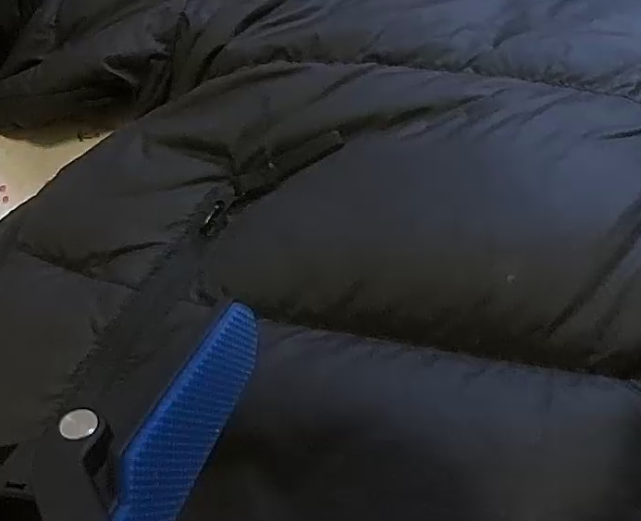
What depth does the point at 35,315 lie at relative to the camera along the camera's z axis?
172 mm

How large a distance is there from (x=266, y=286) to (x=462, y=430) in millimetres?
64

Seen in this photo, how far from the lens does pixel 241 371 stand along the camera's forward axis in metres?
0.115

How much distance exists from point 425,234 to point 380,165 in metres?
0.030

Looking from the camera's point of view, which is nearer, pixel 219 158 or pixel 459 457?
pixel 459 457

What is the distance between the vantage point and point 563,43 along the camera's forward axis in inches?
7.42

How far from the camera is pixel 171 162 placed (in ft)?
0.633

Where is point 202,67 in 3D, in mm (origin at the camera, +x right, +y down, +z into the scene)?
(-53, -78, 228)

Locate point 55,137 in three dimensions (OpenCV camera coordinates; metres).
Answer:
(-0.141, -0.054, 0.269)

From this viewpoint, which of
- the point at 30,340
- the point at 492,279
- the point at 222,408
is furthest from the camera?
the point at 30,340

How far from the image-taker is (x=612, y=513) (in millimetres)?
110

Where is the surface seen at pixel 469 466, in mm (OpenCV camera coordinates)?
(30, 47, 119)

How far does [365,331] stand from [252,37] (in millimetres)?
139

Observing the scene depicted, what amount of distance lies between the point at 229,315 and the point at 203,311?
50mm

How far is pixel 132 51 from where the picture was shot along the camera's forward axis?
0.781 ft

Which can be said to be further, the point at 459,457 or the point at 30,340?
the point at 30,340

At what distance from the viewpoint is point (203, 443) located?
0.327ft

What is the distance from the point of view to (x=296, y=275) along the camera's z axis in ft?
0.506

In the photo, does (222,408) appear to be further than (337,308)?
No

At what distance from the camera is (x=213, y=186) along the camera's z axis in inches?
7.34

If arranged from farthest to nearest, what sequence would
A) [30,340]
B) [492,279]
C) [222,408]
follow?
[30,340]
[492,279]
[222,408]

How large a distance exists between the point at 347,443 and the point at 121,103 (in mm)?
193
